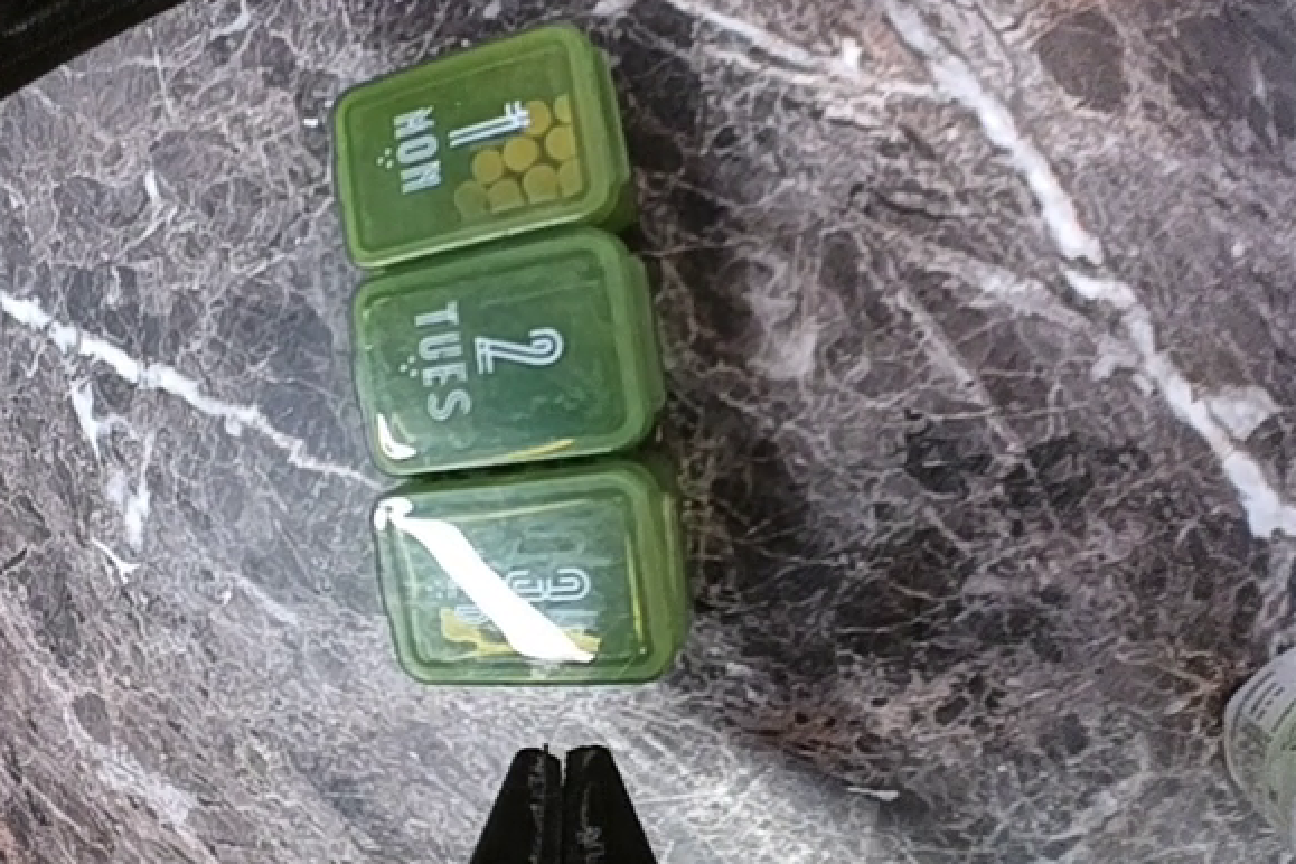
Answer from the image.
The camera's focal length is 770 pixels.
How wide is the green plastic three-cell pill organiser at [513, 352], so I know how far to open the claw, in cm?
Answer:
roughly 3 centimeters
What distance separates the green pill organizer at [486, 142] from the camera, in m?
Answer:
It's 0.10 meters away.
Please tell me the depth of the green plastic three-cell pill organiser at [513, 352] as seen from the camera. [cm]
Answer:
10 centimeters.
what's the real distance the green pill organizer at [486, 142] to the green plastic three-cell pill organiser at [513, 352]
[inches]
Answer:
About 1 inch, straight-line.
